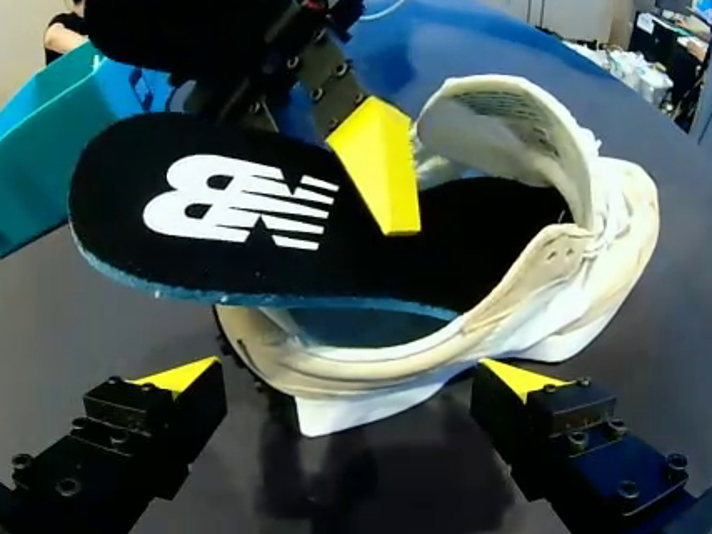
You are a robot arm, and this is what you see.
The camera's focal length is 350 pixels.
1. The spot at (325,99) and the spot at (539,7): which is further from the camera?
The spot at (539,7) is further.
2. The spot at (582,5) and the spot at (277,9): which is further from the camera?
The spot at (582,5) is further.
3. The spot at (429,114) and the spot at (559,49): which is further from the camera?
The spot at (559,49) is further.
